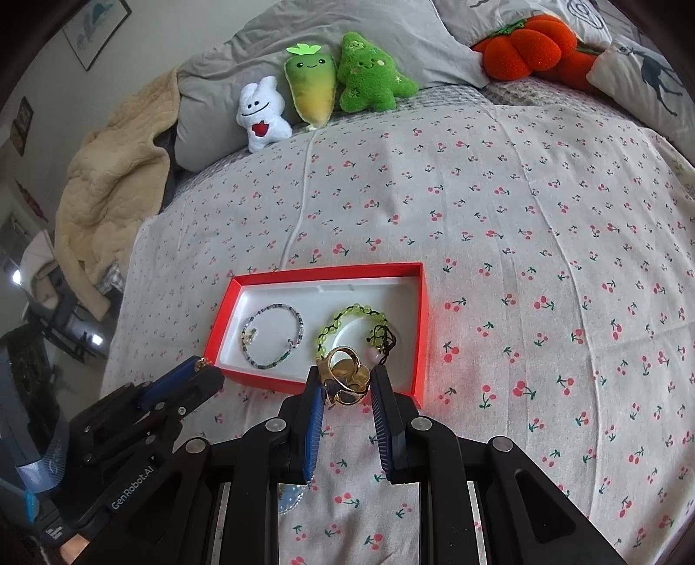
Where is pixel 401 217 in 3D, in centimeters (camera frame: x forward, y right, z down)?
(27.3, 5.6, -9.5)

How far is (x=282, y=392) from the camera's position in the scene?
225mm

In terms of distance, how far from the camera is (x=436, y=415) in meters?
0.174

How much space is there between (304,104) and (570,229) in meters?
0.524

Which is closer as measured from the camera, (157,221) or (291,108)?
(291,108)

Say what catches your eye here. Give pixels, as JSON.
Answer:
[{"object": "chunky gold ring", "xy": [343, 374]}, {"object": "beige blanket", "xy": [113, 196]}]

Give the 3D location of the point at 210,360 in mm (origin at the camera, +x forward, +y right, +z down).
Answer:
(208, -121, 48)

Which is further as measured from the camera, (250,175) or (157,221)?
(157,221)

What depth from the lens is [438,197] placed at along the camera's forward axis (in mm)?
272

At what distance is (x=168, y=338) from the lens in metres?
0.318

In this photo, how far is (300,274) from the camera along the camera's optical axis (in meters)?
0.216

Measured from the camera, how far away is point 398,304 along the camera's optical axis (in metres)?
0.189

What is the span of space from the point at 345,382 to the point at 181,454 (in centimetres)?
7.6

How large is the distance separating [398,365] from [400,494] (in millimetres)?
94

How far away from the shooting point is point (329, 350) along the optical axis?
19.4 centimetres

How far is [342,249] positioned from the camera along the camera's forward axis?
27.1 centimetres

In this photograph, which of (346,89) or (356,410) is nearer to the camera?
(356,410)

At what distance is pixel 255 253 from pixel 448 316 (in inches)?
9.72
